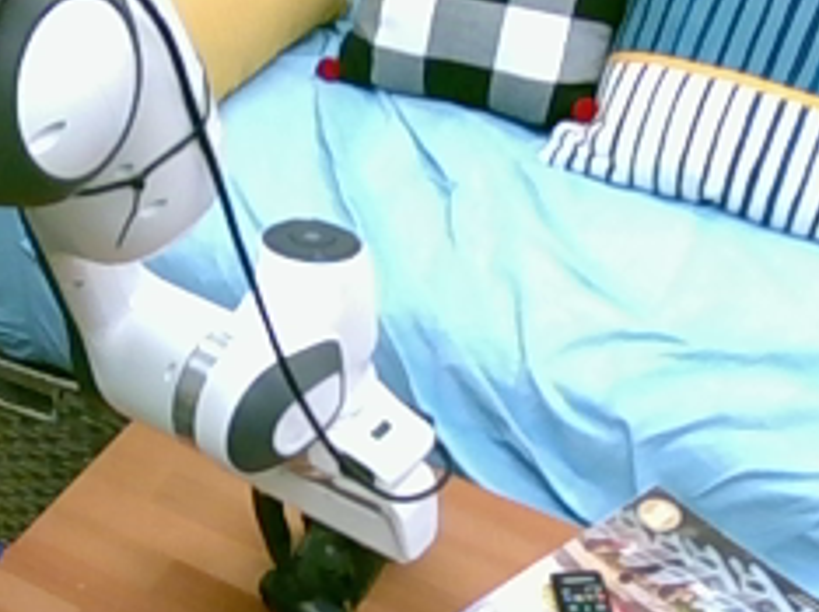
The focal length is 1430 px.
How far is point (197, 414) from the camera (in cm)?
93.5
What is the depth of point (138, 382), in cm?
95.2
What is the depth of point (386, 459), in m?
1.02
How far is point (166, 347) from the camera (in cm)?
94.3
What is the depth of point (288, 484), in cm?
112.5
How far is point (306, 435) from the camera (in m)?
0.94
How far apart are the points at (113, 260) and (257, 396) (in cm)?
16.6
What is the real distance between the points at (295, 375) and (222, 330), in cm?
6.2
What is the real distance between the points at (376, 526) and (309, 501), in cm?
6.5
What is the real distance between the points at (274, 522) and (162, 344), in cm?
28.0
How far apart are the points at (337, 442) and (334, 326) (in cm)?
10.2
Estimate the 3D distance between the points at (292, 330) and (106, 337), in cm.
12.2
